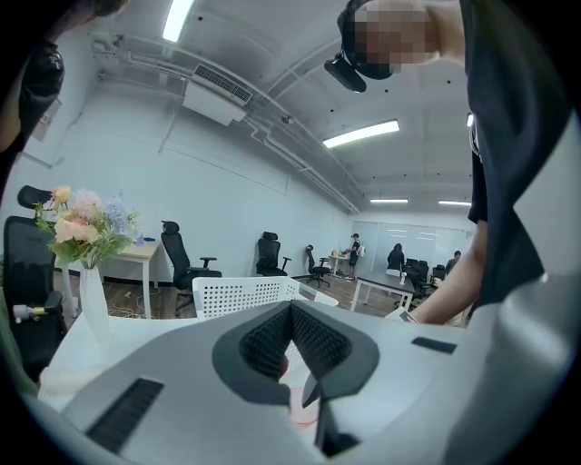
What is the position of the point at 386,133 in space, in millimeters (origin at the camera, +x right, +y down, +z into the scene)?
(2149, -2221, 2313)

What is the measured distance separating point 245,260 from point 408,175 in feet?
18.012

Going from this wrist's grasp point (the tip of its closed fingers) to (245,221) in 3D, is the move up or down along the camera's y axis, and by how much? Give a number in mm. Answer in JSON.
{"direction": "up", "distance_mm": 285}

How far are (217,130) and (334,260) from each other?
5.295m

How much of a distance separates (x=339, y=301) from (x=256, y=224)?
7.942 feet

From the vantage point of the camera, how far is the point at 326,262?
4.621 meters

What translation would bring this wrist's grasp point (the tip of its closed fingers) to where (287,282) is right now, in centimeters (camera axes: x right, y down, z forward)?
(-2.1, 15.1, 42.8)

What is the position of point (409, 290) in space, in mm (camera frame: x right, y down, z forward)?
(1598, 772, 1416)

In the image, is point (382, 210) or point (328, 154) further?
point (382, 210)

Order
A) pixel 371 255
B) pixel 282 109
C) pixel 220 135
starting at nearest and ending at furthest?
pixel 282 109
pixel 220 135
pixel 371 255

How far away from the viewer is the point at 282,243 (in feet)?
11.105

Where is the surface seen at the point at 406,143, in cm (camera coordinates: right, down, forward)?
(275.7, -211.9, 234.7)

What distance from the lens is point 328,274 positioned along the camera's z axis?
15.916 ft

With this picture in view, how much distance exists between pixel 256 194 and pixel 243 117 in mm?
1469

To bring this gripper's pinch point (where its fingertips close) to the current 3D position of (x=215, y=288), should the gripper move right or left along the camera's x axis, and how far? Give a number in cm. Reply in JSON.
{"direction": "left", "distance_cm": 23.7}

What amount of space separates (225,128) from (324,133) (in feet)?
7.279

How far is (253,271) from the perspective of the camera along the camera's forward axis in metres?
2.877

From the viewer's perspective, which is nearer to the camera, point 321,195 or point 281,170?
point 281,170

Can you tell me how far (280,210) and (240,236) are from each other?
1.151m

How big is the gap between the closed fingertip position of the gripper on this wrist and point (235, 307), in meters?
0.414

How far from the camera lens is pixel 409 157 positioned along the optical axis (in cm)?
273.5

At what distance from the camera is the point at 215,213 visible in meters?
2.256

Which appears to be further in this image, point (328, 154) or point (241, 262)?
point (328, 154)

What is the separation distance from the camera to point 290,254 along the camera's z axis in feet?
11.842

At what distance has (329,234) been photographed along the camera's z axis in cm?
486.4

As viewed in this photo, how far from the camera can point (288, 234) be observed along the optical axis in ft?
11.462

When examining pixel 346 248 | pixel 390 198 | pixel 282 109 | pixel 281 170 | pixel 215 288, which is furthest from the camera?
pixel 346 248
